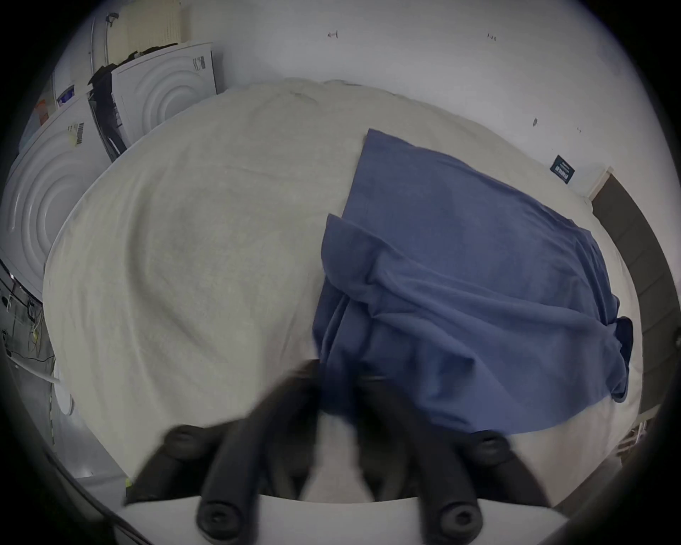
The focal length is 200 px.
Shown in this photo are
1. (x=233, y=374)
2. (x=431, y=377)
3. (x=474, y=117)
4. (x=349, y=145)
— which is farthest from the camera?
(x=474, y=117)

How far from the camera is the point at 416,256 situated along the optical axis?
0.570ft

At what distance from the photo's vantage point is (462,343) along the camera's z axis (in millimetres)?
145

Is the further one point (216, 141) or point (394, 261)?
point (216, 141)

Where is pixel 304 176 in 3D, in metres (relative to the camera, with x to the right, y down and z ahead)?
(-0.038, -0.101, 0.193)

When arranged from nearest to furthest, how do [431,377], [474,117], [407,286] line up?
[431,377]
[407,286]
[474,117]

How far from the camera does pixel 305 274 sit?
13.9cm

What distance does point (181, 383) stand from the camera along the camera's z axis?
3.60 inches

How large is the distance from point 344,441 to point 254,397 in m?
0.060

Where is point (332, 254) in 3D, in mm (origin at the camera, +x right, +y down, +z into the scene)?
(-6, -14, 148)

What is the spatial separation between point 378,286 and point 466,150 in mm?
366

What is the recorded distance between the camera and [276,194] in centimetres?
17.7

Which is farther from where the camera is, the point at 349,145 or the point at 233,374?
the point at 349,145

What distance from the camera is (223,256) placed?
14.0 cm

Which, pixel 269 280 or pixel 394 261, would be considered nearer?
pixel 269 280

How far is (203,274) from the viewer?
0.430 feet

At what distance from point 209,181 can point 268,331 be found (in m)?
0.189

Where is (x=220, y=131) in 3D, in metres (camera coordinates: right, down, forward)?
(-0.215, -0.255, 0.260)

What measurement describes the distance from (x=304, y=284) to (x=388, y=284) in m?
0.066

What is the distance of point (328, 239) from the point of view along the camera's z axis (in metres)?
0.155

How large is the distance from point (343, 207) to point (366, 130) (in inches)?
8.03

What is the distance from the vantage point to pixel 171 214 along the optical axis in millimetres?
158

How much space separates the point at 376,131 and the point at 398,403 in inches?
13.31
